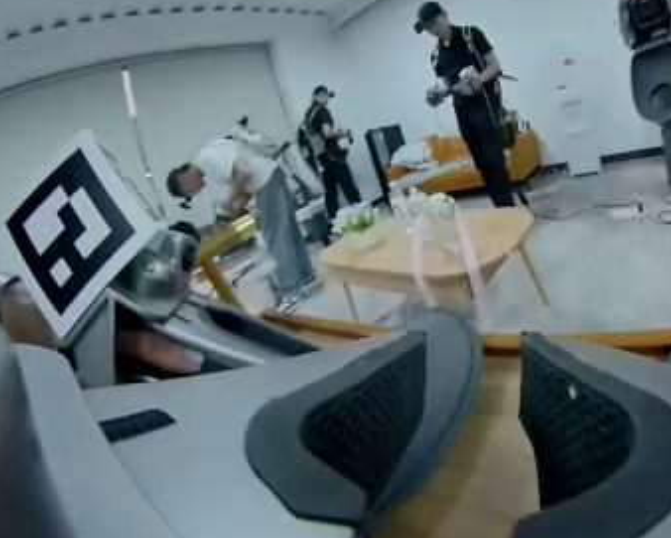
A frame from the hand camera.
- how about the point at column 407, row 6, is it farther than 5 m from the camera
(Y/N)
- N
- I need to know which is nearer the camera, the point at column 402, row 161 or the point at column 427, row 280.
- The point at column 427, row 280
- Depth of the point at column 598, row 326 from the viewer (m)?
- 0.81 m
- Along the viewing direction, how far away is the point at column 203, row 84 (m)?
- 3.20 m
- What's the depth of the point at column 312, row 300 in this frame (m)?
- 2.24 m
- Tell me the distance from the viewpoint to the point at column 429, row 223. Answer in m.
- 0.90 m
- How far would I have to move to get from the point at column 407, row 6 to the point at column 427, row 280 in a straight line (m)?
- 3.54 m
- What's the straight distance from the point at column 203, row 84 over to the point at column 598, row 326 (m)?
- 4.12 m
